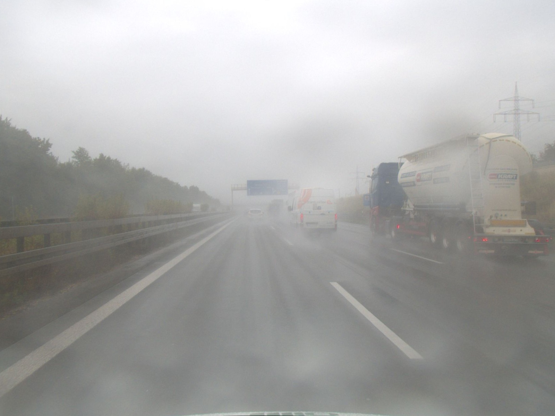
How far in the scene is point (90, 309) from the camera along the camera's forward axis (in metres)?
8.09

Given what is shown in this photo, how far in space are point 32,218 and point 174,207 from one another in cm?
1178

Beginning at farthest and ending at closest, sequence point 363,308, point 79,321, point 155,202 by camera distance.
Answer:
point 155,202 → point 363,308 → point 79,321

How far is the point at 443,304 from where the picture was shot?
8719mm

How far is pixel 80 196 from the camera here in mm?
14474

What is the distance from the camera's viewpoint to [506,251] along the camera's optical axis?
1617 centimetres

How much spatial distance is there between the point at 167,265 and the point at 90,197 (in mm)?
2624

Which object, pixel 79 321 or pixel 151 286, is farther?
pixel 151 286

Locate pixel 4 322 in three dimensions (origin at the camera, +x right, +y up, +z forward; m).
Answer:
(-3.75, -1.50, 7.62)

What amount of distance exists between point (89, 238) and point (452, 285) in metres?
10.4

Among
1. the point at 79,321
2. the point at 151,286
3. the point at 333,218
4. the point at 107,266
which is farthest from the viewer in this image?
the point at 333,218

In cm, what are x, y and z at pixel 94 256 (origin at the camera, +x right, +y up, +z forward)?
(-494, -124, 1498)

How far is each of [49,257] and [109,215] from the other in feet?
19.5

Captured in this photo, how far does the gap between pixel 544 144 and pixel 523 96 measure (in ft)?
5.25

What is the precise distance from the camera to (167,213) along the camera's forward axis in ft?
91.6

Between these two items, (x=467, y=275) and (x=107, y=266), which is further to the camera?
(x=467, y=275)

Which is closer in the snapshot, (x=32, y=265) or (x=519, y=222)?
(x=32, y=265)

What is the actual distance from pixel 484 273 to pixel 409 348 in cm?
1127

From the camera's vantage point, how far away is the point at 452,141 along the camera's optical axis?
17.2 m

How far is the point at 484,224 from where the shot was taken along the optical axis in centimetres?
1664

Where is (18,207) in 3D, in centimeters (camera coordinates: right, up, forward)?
(-806, 3, 1723)

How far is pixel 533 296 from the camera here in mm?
16154

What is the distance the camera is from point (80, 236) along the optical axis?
15214 millimetres
